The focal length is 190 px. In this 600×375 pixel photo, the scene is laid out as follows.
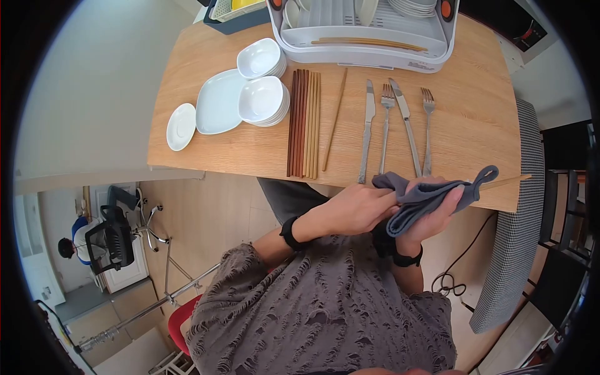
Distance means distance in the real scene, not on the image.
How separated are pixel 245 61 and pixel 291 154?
0.806 feet

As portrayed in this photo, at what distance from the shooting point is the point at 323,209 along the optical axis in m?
0.310

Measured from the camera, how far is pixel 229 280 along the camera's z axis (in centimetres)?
26.4

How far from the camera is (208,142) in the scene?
17.97 inches

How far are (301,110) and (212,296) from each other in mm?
387

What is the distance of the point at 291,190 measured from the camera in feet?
2.139

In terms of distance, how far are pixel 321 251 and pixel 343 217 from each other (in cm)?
15.4

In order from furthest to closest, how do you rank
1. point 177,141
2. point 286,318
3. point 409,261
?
point 177,141 → point 409,261 → point 286,318

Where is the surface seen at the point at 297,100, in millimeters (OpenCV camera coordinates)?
(-21, -200, 391)

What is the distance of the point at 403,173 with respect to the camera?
1.142 feet

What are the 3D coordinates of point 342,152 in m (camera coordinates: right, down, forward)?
(0.072, -0.077, 0.378)

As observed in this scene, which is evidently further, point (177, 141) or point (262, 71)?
point (177, 141)

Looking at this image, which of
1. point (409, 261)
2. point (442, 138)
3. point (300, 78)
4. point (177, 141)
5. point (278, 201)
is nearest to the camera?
point (409, 261)

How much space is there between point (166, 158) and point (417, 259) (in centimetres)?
74.5

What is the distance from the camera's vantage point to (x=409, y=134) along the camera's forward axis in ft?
1.120

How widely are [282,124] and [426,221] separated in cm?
33.8

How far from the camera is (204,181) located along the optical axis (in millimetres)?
1403

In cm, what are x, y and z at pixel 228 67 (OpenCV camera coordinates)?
(-23.3, -36.4, 44.8)

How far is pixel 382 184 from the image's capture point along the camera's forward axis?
0.991 feet

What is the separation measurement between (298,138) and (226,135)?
0.194m

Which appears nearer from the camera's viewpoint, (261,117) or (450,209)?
(450,209)

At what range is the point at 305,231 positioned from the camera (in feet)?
1.031

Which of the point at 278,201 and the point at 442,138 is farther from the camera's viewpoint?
the point at 278,201
